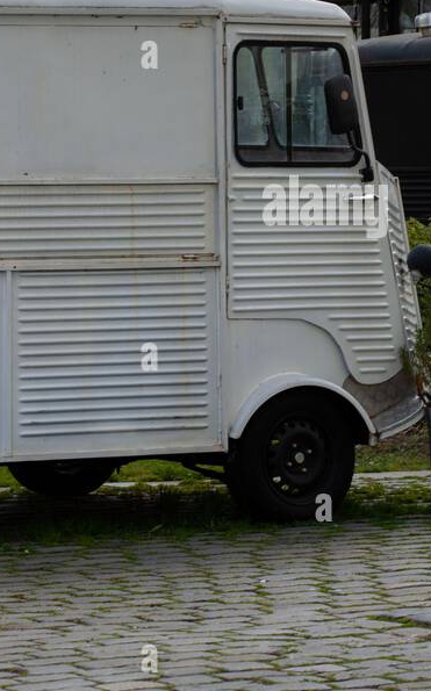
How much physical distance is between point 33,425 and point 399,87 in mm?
8679

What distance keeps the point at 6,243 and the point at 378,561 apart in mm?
2374

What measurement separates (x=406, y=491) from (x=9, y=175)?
11.0ft

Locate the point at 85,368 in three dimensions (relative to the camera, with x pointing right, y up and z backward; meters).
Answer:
(-0.64, -0.11, -10.95)

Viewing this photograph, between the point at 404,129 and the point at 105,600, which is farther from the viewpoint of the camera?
the point at 404,129

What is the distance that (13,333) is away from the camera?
427 inches

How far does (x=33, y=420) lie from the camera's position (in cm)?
1084

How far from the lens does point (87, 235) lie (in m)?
11.0

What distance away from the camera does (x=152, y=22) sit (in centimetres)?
1109

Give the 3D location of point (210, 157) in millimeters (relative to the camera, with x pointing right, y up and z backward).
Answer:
(-24, 953, -11260)

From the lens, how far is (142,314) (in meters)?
11.1

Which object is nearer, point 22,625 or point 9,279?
point 22,625

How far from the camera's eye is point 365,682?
305 inches

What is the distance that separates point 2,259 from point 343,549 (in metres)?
2.17

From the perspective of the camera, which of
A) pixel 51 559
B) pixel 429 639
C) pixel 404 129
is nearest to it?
pixel 429 639

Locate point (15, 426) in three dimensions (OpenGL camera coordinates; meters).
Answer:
(-0.96, -0.39, -10.81)

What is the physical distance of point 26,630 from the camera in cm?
892

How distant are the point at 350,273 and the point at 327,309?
24 cm

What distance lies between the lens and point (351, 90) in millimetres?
11360

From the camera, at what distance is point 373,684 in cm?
772

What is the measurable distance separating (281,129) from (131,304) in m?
1.23

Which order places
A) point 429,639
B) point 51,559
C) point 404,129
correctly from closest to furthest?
point 429,639 < point 51,559 < point 404,129
